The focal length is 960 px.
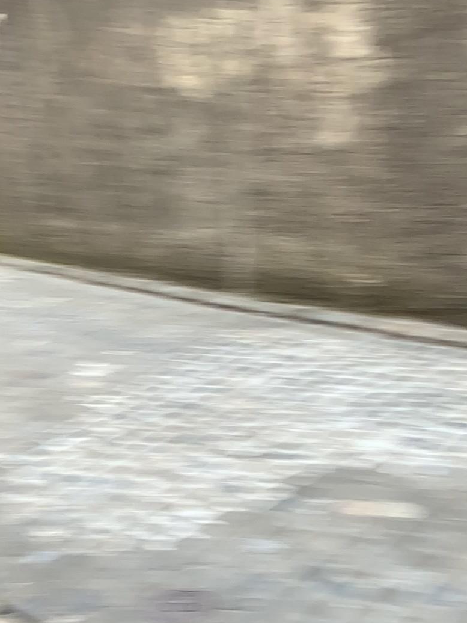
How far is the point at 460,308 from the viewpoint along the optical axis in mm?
4358

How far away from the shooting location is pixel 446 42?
4.23 m

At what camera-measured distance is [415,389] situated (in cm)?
374

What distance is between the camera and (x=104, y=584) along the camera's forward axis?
257 centimetres

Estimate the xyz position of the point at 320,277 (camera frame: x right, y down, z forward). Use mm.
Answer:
(443, -169, 4981)

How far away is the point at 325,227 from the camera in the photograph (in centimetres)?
490

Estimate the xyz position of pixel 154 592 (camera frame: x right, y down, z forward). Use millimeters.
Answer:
(-210, 750, 2500)

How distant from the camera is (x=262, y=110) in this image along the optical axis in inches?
200

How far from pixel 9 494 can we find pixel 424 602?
5.05 feet

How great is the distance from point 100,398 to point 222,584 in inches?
65.3

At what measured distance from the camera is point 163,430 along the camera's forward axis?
11.9ft

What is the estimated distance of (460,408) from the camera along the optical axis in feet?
11.5

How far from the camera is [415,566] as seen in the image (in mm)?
2490

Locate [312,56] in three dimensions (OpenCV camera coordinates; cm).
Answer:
(37, -121, 479)
